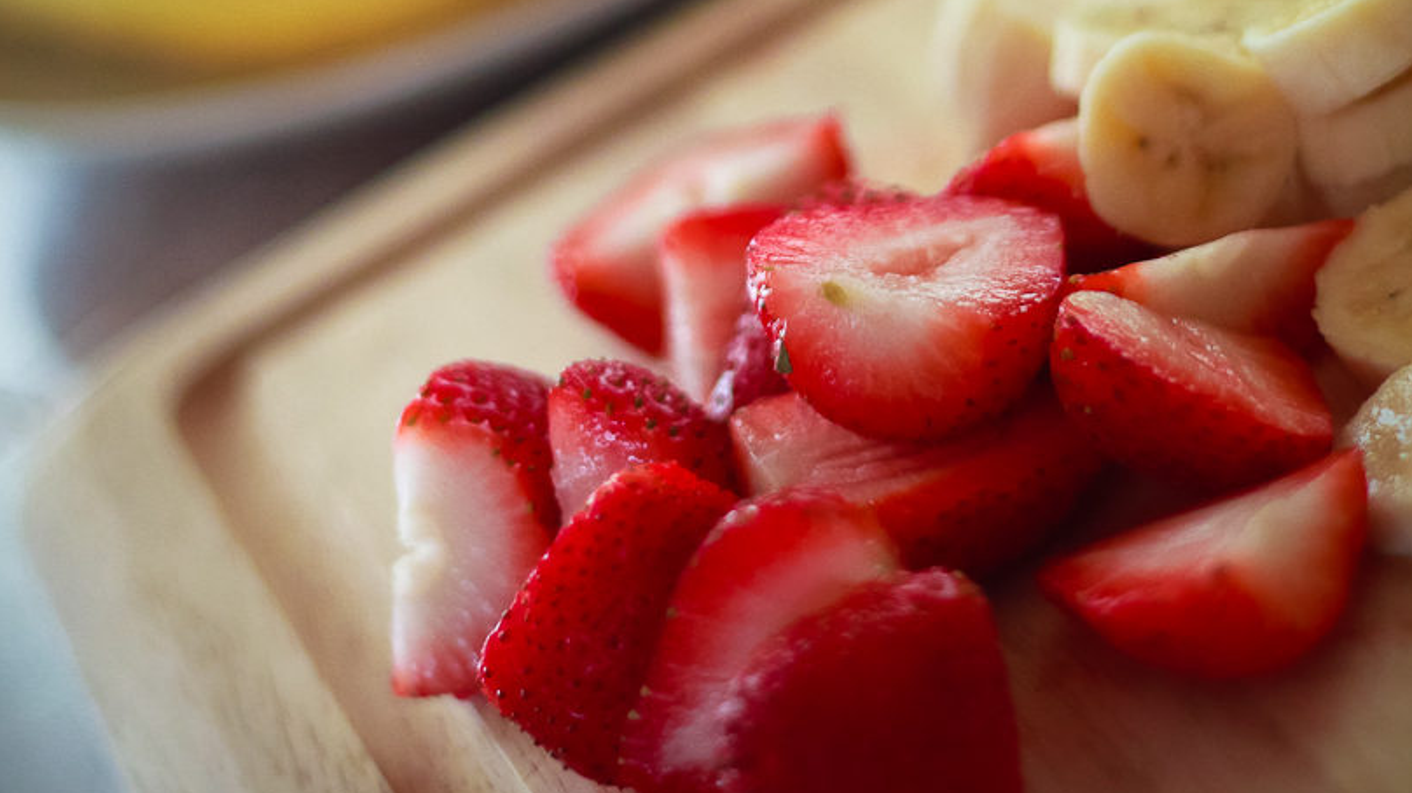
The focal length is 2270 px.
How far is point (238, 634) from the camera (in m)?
0.28
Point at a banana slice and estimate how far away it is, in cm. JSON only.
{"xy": [1376, 16], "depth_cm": 24.3}
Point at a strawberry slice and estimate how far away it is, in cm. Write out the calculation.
Position in the image: (930, 479)
Edges: (736, 449), (1077, 496)
Size in the image = √((1077 - 736)² + (496 - 449)²) = 344 px
Actual size ≈ 3.6 cm
Depth = focal length · actual size / size in the image = 2270 · 3.6 / 344 = 23.8 cm
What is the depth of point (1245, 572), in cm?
22.1
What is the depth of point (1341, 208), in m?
0.26
